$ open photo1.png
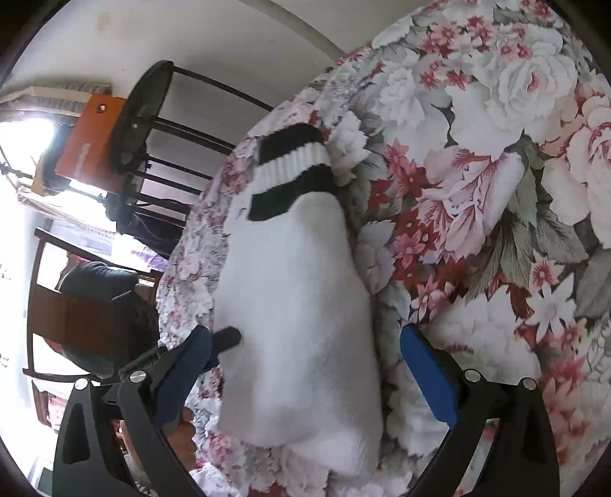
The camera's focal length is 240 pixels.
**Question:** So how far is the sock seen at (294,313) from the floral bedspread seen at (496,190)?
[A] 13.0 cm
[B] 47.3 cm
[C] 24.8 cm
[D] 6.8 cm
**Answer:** [A] 13.0 cm

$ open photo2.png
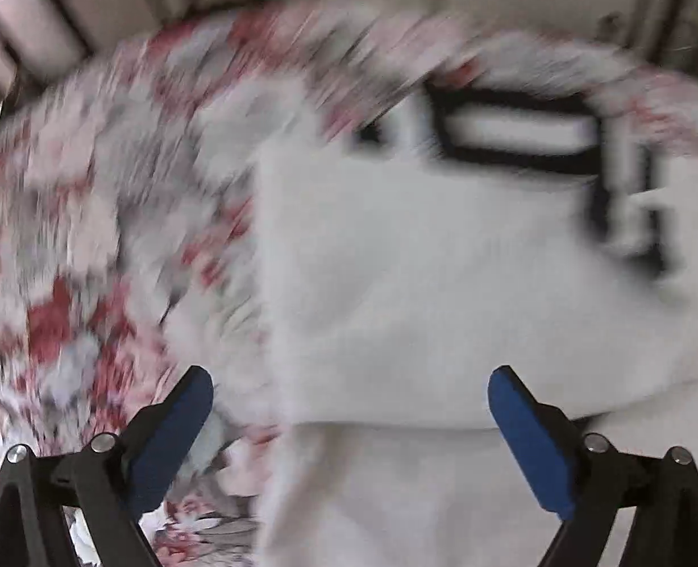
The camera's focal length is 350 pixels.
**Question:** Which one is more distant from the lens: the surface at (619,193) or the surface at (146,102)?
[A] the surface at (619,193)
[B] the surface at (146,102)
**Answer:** [B] the surface at (146,102)

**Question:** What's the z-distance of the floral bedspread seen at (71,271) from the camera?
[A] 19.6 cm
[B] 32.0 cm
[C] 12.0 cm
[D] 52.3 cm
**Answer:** [A] 19.6 cm

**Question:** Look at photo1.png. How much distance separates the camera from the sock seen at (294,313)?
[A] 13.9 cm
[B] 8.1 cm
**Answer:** [A] 13.9 cm

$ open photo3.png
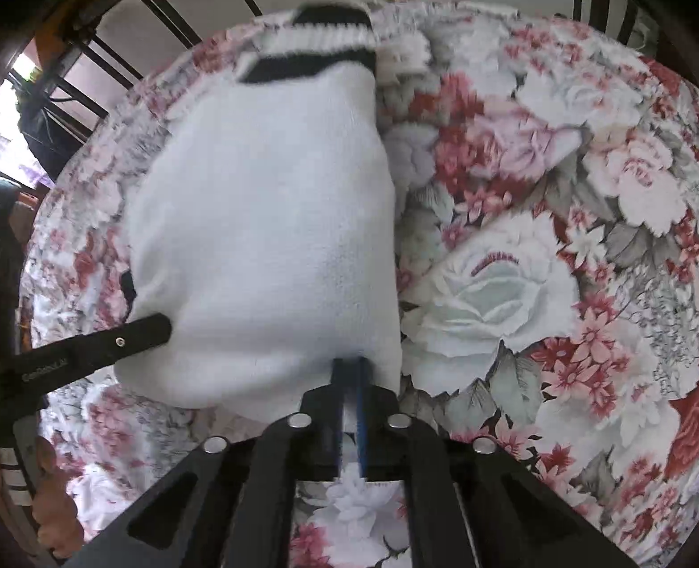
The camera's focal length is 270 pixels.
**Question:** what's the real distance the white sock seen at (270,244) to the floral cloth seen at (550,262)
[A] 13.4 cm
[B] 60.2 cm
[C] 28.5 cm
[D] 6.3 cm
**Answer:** [A] 13.4 cm

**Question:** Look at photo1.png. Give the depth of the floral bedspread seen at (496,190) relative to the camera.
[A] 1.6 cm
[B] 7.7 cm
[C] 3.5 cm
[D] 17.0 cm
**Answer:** [B] 7.7 cm

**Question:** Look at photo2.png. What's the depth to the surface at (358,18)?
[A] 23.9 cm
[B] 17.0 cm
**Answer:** [A] 23.9 cm

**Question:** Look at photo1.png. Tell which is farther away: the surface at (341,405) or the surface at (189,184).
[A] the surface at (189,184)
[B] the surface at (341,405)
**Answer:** [A] the surface at (189,184)

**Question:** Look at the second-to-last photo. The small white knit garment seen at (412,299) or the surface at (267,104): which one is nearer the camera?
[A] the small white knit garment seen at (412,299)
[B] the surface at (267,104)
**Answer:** [A] the small white knit garment seen at (412,299)

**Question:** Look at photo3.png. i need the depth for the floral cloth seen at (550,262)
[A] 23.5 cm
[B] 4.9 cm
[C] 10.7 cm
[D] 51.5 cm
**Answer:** [C] 10.7 cm

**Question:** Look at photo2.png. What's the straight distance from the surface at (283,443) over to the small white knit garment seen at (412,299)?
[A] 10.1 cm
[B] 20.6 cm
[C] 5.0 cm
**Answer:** [A] 10.1 cm

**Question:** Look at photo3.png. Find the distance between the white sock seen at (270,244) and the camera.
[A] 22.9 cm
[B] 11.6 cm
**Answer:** [B] 11.6 cm

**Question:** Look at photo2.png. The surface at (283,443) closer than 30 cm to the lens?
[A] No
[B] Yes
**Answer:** [B] Yes

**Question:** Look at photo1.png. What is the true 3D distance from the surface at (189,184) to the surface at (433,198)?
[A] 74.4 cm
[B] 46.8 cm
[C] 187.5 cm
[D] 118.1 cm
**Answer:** [D] 118.1 cm

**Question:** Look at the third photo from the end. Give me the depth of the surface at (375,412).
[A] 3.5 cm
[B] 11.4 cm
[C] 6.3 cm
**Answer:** [B] 11.4 cm

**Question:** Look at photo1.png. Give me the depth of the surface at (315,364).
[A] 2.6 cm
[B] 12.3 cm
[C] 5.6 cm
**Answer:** [B] 12.3 cm

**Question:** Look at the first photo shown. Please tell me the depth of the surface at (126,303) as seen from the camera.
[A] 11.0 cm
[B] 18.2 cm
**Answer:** [B] 18.2 cm

